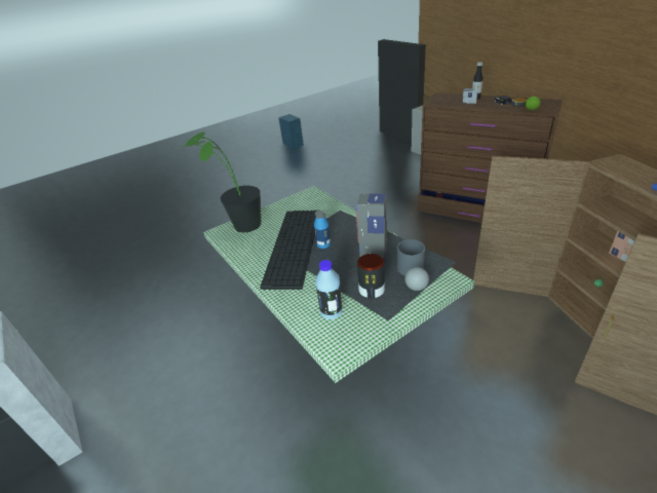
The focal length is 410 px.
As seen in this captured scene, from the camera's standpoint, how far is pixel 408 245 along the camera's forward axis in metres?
1.25

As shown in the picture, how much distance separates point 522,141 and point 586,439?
1746mm

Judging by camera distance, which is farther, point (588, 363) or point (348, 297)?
point (588, 363)

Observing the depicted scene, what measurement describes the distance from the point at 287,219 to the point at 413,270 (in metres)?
0.57

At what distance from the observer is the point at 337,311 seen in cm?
110.7

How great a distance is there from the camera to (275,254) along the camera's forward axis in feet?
4.43

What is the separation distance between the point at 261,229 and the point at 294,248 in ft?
0.68

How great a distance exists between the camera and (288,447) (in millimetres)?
1794

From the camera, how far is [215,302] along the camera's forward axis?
259.6 cm

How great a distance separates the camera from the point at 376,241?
4.077ft

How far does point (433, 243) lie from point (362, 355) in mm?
1998

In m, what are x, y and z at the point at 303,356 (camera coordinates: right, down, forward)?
(-0.134, 0.588, 2.184)

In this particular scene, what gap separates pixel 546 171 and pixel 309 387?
1555 mm

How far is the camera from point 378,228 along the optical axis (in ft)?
3.98

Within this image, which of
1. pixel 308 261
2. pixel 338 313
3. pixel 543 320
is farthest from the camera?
pixel 543 320

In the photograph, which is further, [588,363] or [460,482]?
[588,363]

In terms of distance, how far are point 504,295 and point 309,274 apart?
1.59m

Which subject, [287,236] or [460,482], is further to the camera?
[460,482]

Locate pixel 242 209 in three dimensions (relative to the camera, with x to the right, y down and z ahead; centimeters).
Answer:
(-29.8, -13.0, 142.6)

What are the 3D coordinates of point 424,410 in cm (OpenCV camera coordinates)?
(43.9, 74.9, 187.4)

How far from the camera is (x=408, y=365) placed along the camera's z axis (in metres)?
2.08

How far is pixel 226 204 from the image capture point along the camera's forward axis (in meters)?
1.43

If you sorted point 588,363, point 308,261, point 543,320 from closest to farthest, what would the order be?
point 308,261 → point 588,363 → point 543,320
